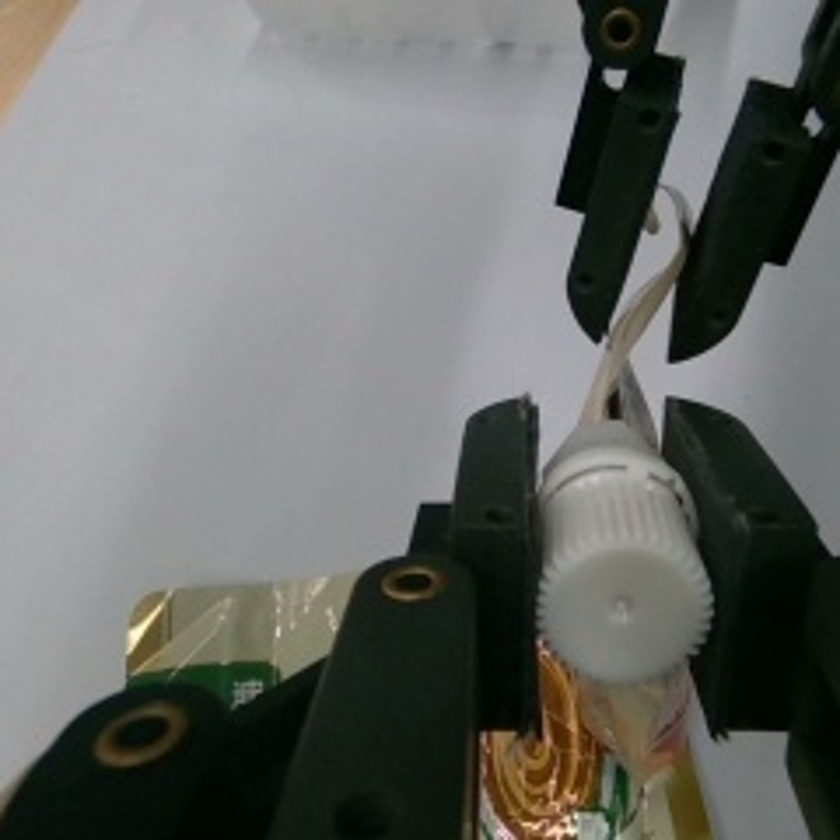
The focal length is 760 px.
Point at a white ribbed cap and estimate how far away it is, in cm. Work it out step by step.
Pixel: (624, 586)
Opposite edges: (547, 551), (694, 551)
Span in pixels = 694 - 547 = 147 px
Real span ≈ 1.6 cm
Distance = focal length * real span / span in pixels = 760 * 1.6 / 147 = 8.3 cm
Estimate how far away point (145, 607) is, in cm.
25.9
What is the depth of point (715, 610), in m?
0.084
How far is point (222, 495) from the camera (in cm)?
29.0
